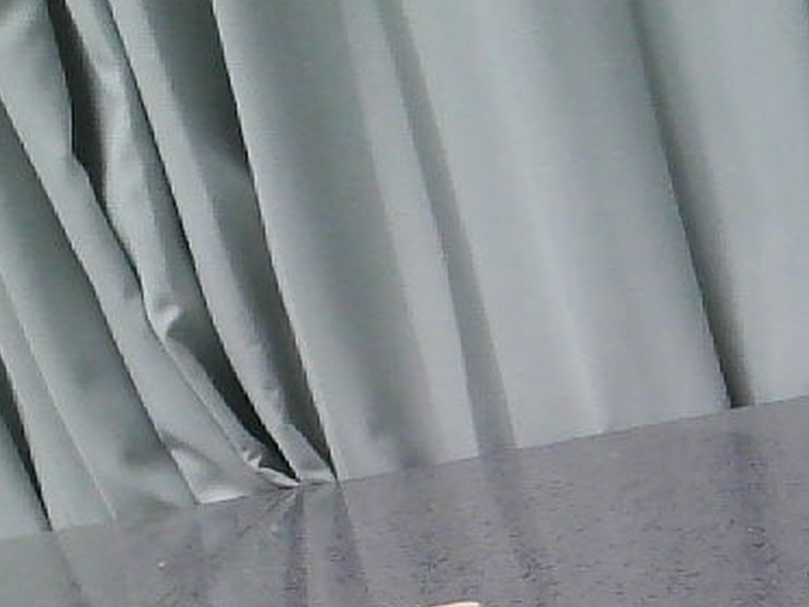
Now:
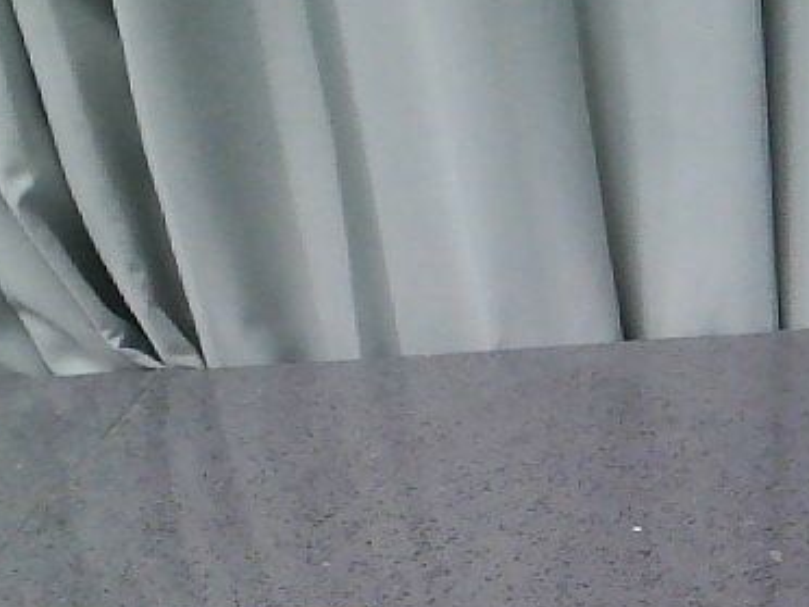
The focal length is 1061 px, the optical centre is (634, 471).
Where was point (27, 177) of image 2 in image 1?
[174, 309]
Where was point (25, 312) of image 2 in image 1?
[175, 446]
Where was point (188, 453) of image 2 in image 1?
[315, 536]
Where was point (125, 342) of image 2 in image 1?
[263, 463]
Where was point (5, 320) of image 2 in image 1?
[158, 457]
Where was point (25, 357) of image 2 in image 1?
[174, 489]
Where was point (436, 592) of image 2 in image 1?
[545, 598]
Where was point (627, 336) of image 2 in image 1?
[734, 404]
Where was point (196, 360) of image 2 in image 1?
[328, 474]
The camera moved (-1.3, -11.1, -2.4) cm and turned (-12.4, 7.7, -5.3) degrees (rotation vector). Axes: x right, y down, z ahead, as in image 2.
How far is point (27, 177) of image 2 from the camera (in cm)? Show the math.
In image 1: (174, 309)
Lens distortion: small
Without the rotation = (174, 309) rotated by (12.4, -7.7, 5.3) degrees = (-15, -17)
Shift in y = -17 - 177 = -194 px
Pixels from centre = -17 - 471 = -488 px
Depth = (focal length * move down - pixels from centre * move ahead) / shift = (1061 * (-11.1) - (-488) * (-2.4)) / (-194) = (-11777.1 - 1171.2) / (-194) = -12948.3 / (-194) = 66.7 cm
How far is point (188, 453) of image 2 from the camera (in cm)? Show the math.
In image 1: (315, 536)
Lens distortion: small
Without the rotation = (315, 536) rotated by (12.4, -7.7, 5.3) degrees = (152, 263)
Shift in y = 263 - 453 = -190 px
Pixels from centre = 263 - 471 = -208 px
Depth = (focal length * move down - pixels from centre * move ahead) / shift = (1061 * (-11.1) - (-208) * (-2.4)) / (-190) = (-11777.1 - 499.2) / (-190) = -12276.3 / (-190) = 64.6 cm
